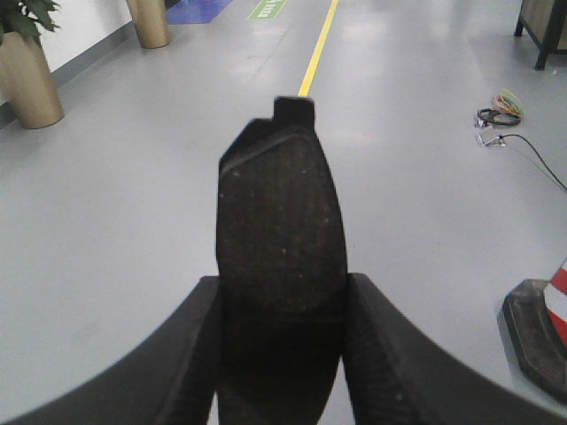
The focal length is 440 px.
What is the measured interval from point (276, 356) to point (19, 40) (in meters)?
2.687

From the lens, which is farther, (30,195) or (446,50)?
(446,50)

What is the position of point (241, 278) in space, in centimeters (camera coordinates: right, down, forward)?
(-1.1, 2.2, 12.1)

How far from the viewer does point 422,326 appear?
4.217 ft

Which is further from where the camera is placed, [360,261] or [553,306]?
[360,261]

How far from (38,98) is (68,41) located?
812 mm

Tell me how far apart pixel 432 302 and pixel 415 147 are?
3.008 feet

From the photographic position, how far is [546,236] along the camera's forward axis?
1551 millimetres

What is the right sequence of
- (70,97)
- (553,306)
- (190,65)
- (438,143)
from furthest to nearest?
(190,65)
(70,97)
(438,143)
(553,306)

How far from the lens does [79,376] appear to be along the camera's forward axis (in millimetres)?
1241

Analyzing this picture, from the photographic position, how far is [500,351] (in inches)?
47.90

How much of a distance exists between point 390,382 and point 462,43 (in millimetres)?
3392

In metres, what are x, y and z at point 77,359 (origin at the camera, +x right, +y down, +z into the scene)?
(-0.597, 0.469, 1.286)

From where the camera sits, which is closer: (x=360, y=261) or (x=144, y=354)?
(x=144, y=354)

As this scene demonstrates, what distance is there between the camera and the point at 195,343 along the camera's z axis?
0.295 feet

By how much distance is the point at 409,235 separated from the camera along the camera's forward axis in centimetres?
160.4

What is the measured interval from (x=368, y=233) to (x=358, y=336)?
154.9cm

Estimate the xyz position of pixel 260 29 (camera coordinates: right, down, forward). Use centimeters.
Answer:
(-19.1, -141.0, 365.6)

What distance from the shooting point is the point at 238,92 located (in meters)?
2.696

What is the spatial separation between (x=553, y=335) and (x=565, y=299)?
0.355 feet

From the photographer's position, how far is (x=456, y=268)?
4.792ft

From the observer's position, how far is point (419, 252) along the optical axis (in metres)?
1.529

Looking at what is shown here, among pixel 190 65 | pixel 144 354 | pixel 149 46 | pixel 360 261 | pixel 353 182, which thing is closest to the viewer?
pixel 144 354
